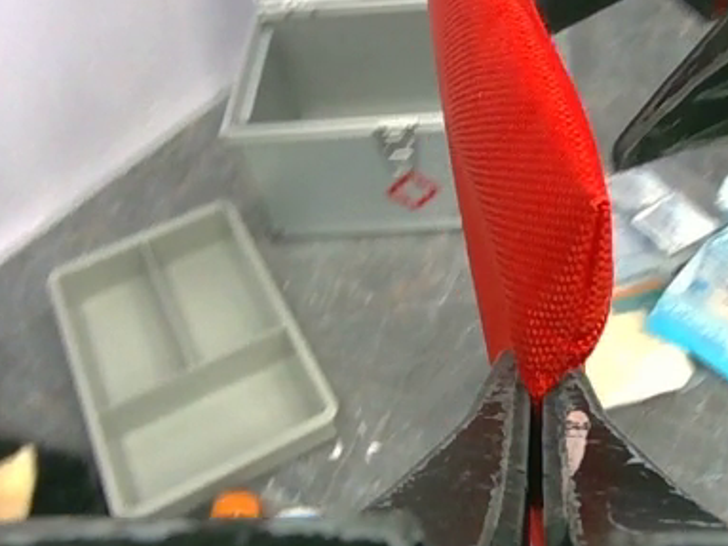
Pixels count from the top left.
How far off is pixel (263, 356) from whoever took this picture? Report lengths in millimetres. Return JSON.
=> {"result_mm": 615}
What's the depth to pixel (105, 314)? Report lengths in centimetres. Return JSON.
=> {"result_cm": 68.6}
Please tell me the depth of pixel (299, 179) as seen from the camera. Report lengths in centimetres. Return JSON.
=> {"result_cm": 64.7}
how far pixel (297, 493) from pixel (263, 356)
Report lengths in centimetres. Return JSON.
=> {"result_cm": 10.4}
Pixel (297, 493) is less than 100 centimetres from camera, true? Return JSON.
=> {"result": true}
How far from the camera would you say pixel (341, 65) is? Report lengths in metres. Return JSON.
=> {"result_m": 0.748}
